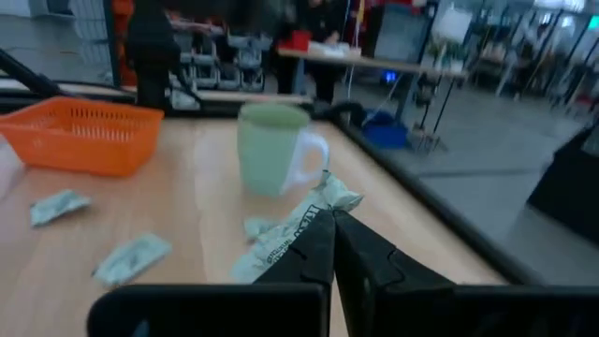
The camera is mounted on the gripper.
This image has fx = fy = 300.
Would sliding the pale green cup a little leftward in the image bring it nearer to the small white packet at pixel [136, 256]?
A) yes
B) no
A

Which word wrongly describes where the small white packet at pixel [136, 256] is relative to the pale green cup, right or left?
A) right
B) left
A

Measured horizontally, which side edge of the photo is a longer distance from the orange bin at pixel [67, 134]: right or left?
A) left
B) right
B

